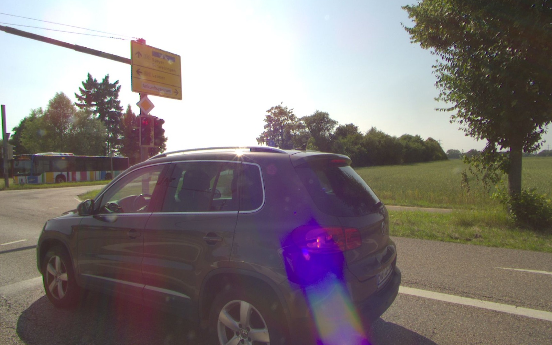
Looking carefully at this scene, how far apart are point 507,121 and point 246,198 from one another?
752 cm

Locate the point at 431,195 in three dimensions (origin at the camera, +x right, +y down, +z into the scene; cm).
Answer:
(697, 100, 1479)

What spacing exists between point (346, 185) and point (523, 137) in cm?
741

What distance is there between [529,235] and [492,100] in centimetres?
305

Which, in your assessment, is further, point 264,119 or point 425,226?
point 264,119

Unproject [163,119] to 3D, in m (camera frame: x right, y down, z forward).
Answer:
(-4.77, -2.14, 13.89)

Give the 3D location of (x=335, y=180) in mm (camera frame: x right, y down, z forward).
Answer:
(456, 61, 2526)

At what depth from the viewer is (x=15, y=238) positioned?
732cm

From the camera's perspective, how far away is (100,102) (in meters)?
62.8

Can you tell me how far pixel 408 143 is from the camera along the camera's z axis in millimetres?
78479

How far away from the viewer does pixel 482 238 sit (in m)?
7.10

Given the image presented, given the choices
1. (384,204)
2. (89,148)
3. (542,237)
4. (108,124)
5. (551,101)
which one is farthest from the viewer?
(108,124)

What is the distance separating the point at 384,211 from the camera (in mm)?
2784

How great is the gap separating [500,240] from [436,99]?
13.0 ft

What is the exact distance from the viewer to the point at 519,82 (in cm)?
723

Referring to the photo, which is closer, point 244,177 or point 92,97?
point 244,177

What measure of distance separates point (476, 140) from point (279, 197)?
8.42 meters

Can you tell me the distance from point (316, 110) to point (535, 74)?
44371 mm

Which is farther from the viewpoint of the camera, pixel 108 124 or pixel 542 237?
pixel 108 124

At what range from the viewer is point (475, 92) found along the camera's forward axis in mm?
8174

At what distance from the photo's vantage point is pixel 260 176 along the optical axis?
8.42 feet

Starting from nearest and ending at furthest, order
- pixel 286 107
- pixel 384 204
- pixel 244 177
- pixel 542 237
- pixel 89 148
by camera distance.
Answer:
1. pixel 244 177
2. pixel 384 204
3. pixel 542 237
4. pixel 89 148
5. pixel 286 107

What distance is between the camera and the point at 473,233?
7.34 metres
